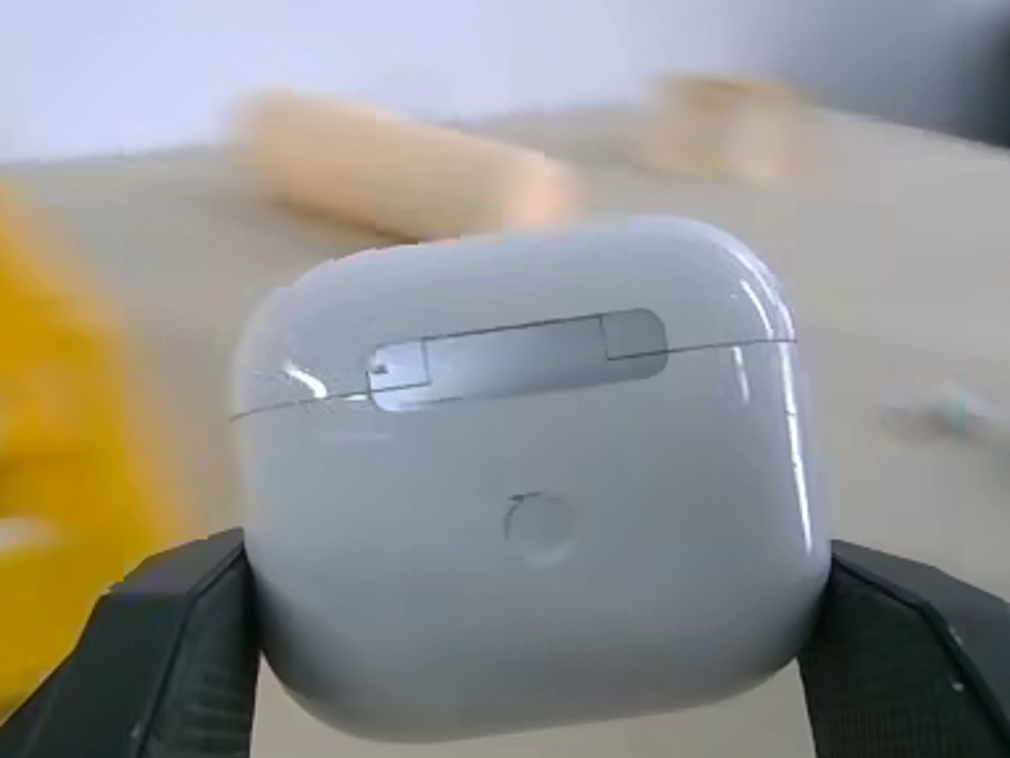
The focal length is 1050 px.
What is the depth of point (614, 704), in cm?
9.4
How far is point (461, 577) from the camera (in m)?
0.09
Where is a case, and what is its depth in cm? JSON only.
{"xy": [532, 509], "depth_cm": 9.0}
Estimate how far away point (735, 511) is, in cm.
9.0
